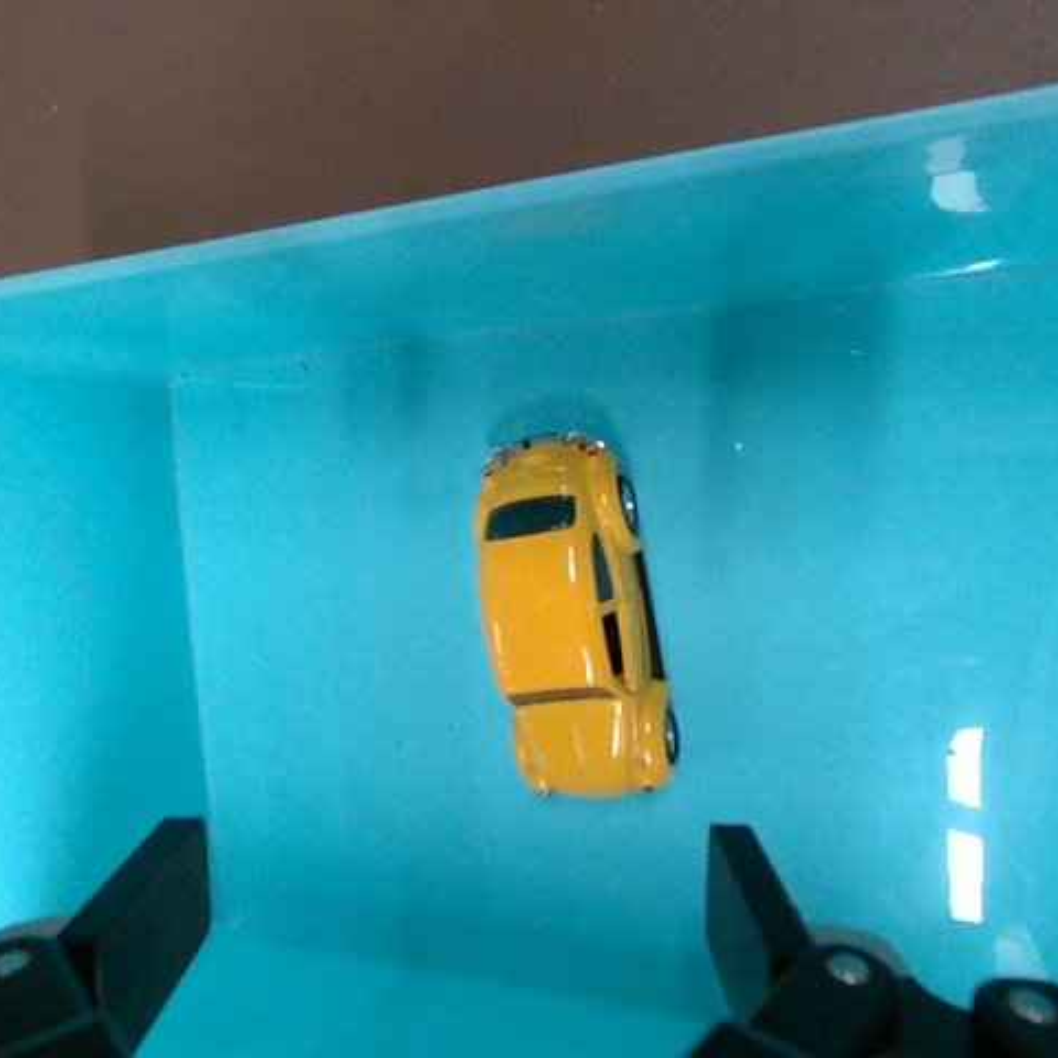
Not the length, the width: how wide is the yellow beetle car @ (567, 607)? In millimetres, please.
48 mm
